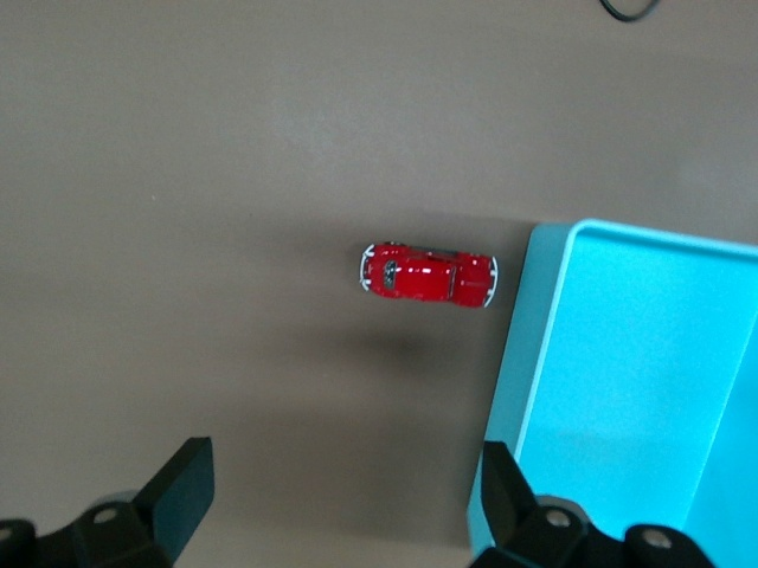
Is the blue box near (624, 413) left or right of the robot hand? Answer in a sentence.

To line up with the blue box near (624, 413), the gripper must shift right.

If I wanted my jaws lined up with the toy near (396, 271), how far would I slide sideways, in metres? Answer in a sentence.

Measured left/right from the fingertips, the toy near (396, 271) sits 0.024 m to the right.

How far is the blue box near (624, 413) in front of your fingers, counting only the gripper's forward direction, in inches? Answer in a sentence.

The forward distance from the fingertips along the gripper's pointing direction to the blue box near (624, 413) is 10.2 in.

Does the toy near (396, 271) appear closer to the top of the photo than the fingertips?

Yes.

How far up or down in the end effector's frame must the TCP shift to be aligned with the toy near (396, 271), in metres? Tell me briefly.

Move the gripper 0.047 m up.

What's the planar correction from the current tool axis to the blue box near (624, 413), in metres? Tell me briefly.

It's 0.245 m to the right and 0.093 m down.

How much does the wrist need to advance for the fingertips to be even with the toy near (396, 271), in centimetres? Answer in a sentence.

Along the tool axis, the toy near (396, 271) sits beyond the tool tip by 21.4 cm.

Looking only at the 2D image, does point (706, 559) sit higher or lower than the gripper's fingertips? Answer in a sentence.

In the 2D image, point (706, 559) appears lower than the gripper's fingertips.

